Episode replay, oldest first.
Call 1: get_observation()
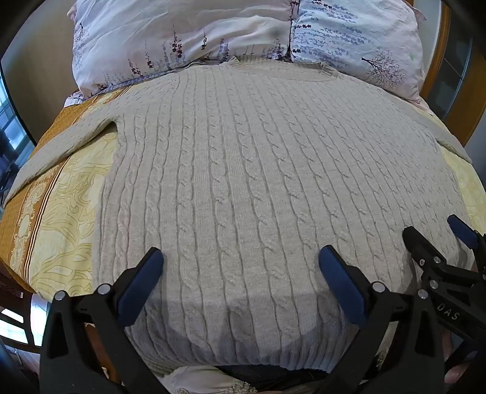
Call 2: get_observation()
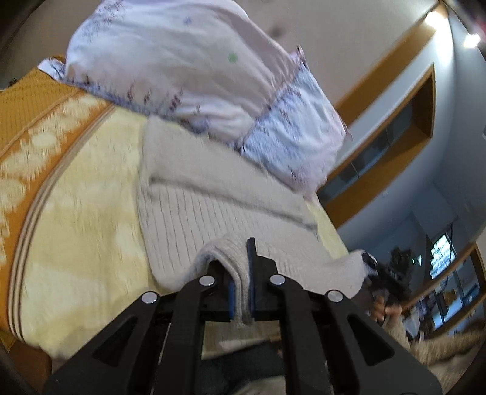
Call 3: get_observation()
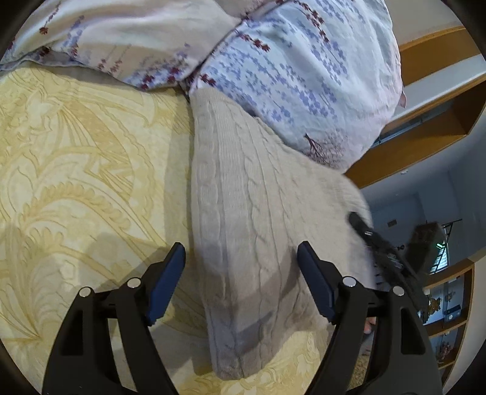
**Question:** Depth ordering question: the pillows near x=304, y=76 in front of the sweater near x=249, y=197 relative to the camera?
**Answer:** No.

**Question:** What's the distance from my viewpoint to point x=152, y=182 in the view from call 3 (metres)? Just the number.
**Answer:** 0.125

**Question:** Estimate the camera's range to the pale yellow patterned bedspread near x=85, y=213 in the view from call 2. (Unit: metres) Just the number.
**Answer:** 0.136

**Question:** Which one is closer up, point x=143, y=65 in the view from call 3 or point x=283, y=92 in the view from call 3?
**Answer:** point x=143, y=65 in the view from call 3

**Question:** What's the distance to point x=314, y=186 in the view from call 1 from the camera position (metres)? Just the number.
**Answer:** 0.134

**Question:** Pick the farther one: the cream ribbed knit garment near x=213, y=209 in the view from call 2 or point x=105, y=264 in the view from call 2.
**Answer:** cream ribbed knit garment near x=213, y=209 in the view from call 2

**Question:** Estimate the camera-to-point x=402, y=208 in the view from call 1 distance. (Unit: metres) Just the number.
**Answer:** 0.122

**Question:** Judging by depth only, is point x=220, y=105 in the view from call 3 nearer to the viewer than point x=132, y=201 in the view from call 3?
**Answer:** No.

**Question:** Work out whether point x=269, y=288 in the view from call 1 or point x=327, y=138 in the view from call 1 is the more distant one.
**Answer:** point x=327, y=138 in the view from call 1

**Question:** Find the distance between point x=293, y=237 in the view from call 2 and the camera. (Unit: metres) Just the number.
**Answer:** 0.409

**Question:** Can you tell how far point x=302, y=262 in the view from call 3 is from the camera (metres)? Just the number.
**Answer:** 0.109

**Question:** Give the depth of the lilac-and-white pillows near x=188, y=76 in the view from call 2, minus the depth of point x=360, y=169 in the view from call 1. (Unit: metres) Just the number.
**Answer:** 0.161

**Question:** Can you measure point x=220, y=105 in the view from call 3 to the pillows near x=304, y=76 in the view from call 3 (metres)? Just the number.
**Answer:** 0.107

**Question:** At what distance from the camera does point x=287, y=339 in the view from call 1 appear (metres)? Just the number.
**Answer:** 0.080

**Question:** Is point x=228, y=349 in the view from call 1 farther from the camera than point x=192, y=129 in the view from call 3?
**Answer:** No.

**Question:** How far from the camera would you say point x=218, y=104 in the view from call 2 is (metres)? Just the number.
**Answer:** 0.393

